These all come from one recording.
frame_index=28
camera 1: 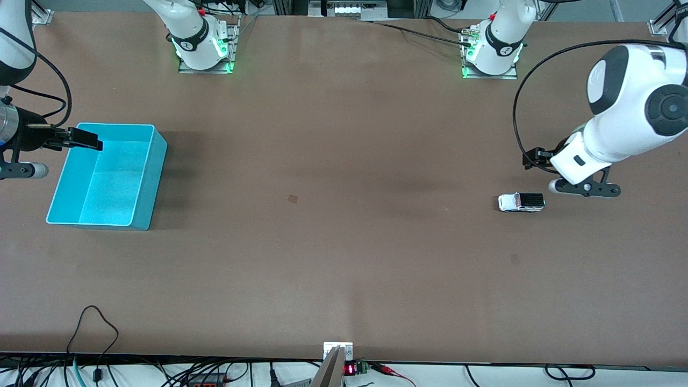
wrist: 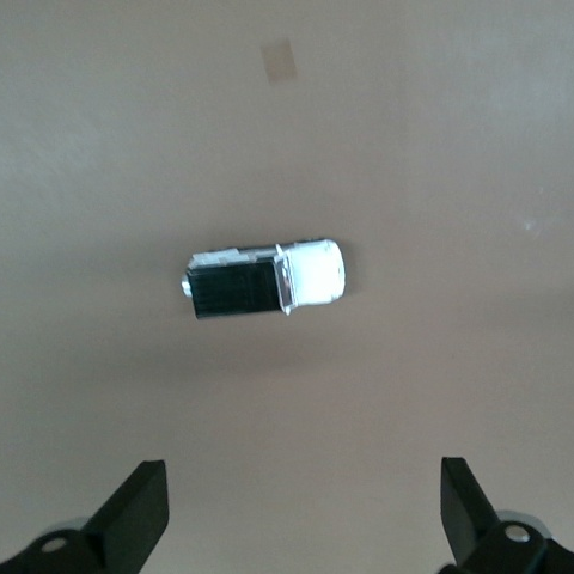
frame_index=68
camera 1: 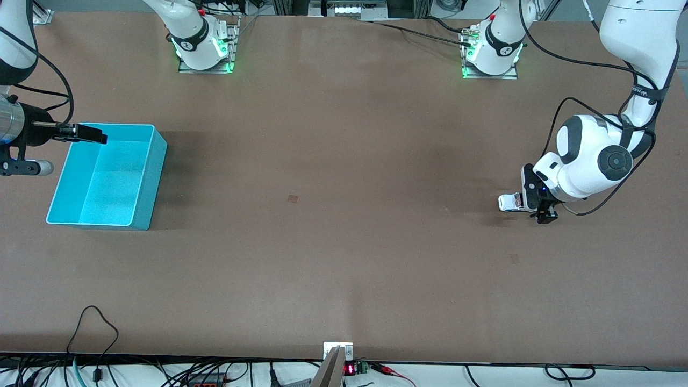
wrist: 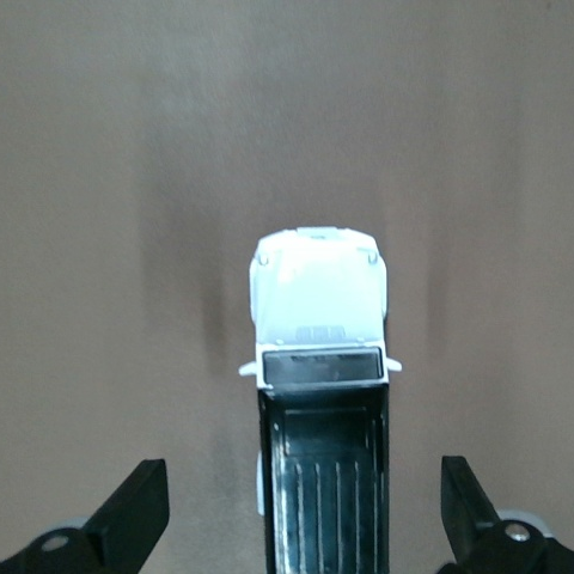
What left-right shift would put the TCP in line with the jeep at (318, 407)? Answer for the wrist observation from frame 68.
Right 0.005 m.
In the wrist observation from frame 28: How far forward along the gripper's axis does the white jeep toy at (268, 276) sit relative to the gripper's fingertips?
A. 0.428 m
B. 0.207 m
B
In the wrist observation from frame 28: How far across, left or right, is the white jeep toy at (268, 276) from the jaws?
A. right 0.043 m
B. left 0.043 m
B
